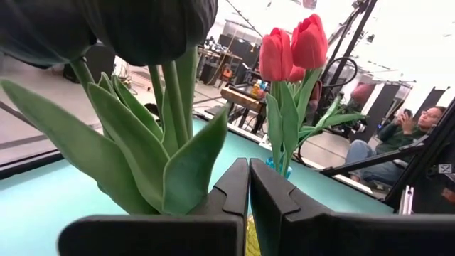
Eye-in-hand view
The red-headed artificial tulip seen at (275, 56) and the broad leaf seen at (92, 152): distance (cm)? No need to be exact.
~17cm
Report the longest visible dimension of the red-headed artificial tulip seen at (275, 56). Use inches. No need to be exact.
Roughly 2in at its longest.
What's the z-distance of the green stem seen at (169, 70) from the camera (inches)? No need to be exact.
4in from the camera.
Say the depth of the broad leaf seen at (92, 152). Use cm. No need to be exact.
I'd estimate 9cm.
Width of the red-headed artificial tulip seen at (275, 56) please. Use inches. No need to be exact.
About 1in, judging by the image.
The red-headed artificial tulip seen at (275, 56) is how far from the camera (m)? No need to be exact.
Depth: 0.21m.
